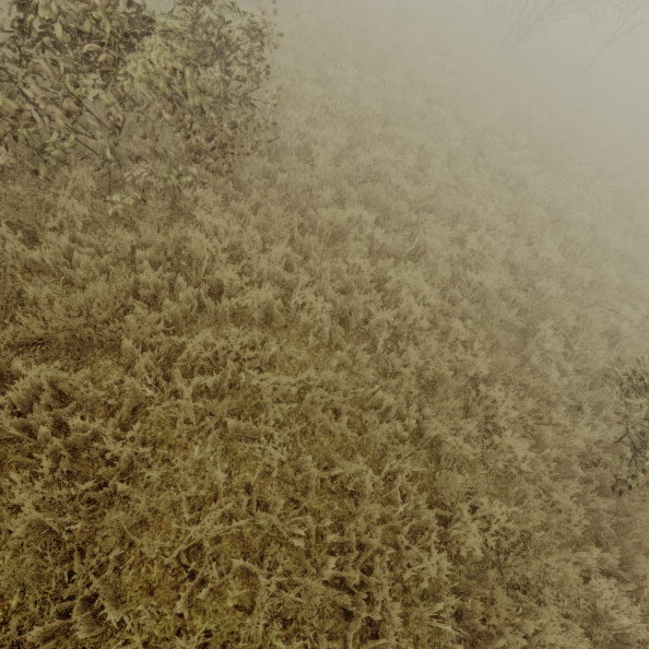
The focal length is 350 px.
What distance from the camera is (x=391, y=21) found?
14.2m

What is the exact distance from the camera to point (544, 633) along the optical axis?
10.7 ft

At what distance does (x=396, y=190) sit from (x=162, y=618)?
25.8ft

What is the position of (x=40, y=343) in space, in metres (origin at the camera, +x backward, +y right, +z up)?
(-3.85, -3.06, -0.21)

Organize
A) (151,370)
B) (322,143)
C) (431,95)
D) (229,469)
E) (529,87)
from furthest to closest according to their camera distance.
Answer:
(529,87)
(431,95)
(322,143)
(151,370)
(229,469)

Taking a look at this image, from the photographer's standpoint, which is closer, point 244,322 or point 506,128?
point 244,322

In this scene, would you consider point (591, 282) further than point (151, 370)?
Yes

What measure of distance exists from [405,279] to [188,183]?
361cm

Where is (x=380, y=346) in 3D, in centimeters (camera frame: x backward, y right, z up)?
(-477, 78, -31)

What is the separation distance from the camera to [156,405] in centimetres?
365

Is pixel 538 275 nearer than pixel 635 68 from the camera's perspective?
Yes

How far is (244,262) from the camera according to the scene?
472 cm

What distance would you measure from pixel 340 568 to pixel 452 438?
1.82m

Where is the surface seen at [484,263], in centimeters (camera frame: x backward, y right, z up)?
(-623, 288, 108)

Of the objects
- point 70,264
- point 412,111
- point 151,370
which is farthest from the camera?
point 412,111

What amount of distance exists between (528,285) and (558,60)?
20.2m

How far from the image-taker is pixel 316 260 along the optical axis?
5.59 metres

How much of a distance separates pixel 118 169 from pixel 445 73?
12136 mm

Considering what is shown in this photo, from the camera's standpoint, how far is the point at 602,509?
4422 mm

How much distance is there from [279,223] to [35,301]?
318 cm

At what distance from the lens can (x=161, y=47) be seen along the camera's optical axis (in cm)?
393

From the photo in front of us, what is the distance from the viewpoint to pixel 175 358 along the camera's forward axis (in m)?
4.17

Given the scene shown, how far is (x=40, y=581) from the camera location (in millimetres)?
2806
